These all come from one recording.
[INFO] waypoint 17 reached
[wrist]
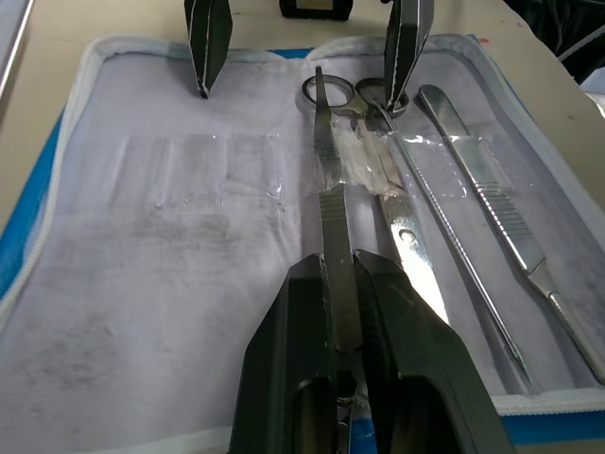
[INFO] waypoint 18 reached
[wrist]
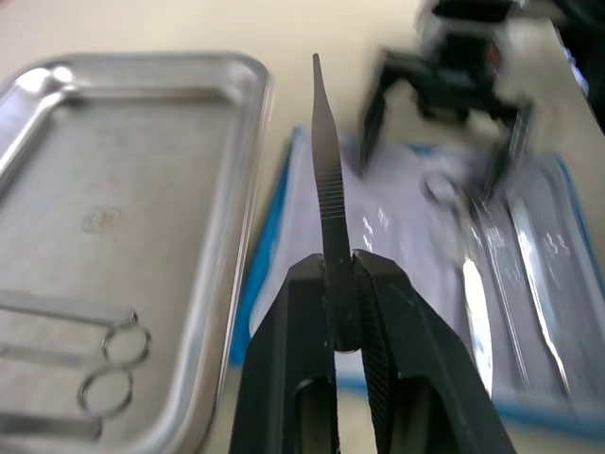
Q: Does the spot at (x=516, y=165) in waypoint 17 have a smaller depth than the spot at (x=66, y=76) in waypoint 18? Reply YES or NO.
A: YES
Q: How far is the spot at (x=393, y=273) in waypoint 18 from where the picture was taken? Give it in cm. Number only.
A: 8.0
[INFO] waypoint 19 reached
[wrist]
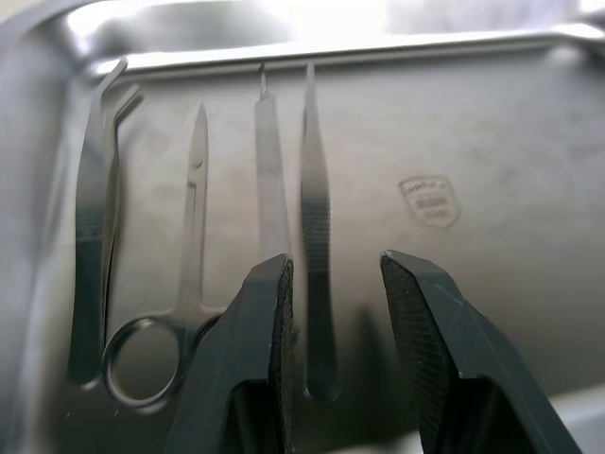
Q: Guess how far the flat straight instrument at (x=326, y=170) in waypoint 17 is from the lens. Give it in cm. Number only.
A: 12.7
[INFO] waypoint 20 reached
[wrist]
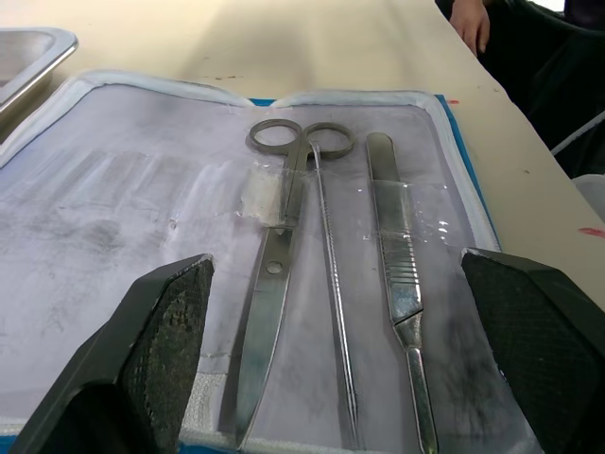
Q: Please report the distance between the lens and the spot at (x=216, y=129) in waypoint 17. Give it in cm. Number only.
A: 14.1
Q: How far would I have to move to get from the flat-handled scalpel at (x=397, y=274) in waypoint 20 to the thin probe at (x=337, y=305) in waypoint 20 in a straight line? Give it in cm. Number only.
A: 1.9
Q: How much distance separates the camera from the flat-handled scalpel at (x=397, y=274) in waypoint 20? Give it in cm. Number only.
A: 10.2
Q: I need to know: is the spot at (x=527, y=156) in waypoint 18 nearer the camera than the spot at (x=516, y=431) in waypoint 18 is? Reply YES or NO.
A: NO
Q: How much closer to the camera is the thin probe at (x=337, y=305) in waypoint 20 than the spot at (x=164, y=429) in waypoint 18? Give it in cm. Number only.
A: 6.2
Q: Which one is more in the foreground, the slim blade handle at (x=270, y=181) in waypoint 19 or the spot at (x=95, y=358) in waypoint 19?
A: spot at (x=95, y=358) in waypoint 19
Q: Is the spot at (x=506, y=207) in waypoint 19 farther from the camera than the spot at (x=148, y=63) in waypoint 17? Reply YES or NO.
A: NO
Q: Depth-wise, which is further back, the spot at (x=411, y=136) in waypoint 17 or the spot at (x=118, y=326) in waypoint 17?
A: spot at (x=411, y=136) in waypoint 17
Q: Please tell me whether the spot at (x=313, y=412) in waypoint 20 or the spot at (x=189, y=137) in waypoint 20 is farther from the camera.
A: spot at (x=189, y=137) in waypoint 20
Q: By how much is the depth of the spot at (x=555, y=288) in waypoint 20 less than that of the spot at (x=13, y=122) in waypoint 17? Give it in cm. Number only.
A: 7.7
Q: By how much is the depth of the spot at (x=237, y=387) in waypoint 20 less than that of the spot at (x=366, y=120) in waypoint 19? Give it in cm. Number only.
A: 6.8
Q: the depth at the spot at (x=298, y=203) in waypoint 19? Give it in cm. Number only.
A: 12.4
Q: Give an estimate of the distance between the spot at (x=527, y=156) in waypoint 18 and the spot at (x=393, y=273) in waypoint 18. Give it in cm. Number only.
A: 21.1
